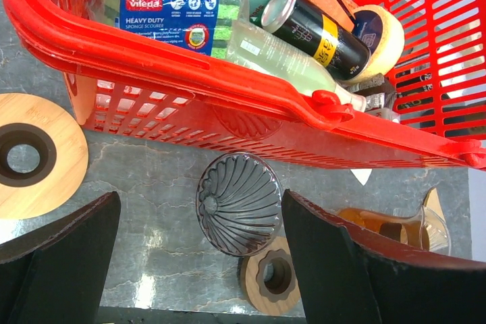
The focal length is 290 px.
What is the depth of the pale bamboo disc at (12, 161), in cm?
27.1
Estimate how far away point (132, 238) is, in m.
0.33
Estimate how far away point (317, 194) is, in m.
0.47
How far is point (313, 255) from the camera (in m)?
0.11
